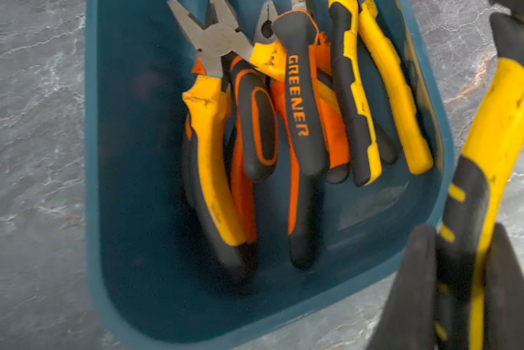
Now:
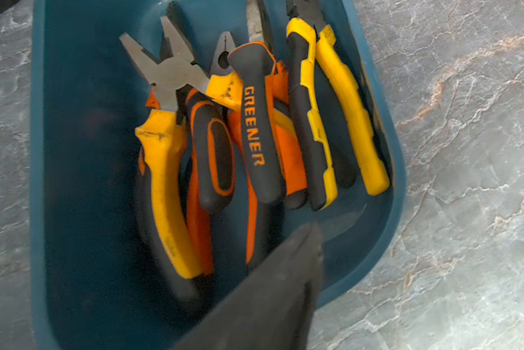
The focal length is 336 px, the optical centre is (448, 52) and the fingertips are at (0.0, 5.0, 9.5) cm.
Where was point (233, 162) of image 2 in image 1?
[276, 132]
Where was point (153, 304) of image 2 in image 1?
[199, 269]
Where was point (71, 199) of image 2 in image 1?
[123, 159]
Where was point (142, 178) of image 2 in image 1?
[189, 143]
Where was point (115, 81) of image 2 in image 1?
[163, 46]
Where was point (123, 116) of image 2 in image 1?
[171, 81]
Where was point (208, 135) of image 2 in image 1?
[251, 103]
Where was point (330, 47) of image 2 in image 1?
[373, 19]
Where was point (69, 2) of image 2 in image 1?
out of view
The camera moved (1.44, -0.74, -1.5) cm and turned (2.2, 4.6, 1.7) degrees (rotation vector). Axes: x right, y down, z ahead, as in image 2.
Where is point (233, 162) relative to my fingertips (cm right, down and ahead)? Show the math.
Same point in image 1: (276, 132)
Lens distortion: small
Corrected for the turn = (276, 132) rotated by (-2.2, -4.6, -1.7) degrees = (241, 156)
Disparity in x = 241 - 233 = 8 px, too small to triangulate
Depth ≈ 20.2 cm
Right of the camera ≈ -12.9 cm
Down from the camera ≈ 6.2 cm
From the fingertips = (right, down, depth) - fingertips = (-12.9, 6.2, 20.2) - (0.0, 5.0, 9.5) = (-12.9, 1.2, 10.7) cm
Between the fingers? no
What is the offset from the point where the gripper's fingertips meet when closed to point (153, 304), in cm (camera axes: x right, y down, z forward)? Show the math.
Same point in image 1: (199, 269)
Lens distortion: small
Corrected for the turn = (199, 269) rotated by (-2.2, -4.6, -1.7) degrees = (154, 312)
Disparity in y = 312 - 304 = 8 px, too small to triangulate
Depth ≈ 18.4 cm
Right of the camera ≈ -16.2 cm
Down from the camera ≈ 13.0 cm
From the fingertips = (right, down, depth) - fingertips = (-16.2, 13.0, 18.4) - (0.0, 5.0, 9.5) = (-16.2, 8.0, 8.9) cm
Between the fingers? no
